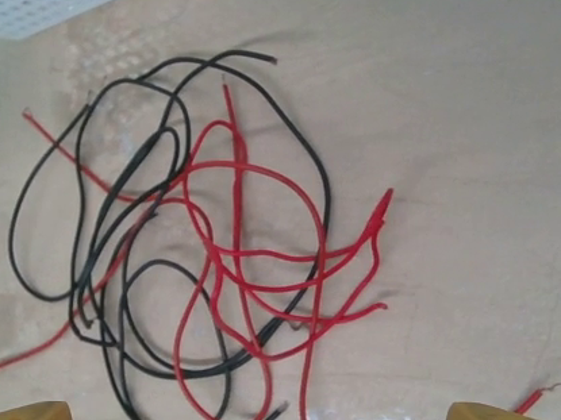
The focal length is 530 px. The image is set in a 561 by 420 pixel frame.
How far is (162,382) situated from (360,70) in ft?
0.708

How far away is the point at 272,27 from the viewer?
12.85 inches

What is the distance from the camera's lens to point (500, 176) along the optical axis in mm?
266

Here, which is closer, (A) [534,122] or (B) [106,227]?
(A) [534,122]

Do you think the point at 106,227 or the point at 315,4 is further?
the point at 106,227

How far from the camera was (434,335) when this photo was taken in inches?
10.42

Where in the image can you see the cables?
(214, 259)

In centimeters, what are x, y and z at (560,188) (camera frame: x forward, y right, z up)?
(25.6, 13.1, 1.0)

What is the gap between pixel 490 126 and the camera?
0.893 ft

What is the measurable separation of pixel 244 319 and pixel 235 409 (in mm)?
51

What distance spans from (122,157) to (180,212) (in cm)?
6.1

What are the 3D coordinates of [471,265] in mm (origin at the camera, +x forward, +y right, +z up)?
(264, 93, -27)

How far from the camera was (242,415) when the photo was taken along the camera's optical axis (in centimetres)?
29.3

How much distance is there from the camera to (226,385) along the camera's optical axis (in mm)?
295

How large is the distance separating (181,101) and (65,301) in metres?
0.155

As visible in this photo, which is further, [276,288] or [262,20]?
[262,20]

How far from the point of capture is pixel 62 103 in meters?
0.379

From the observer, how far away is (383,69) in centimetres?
29.7
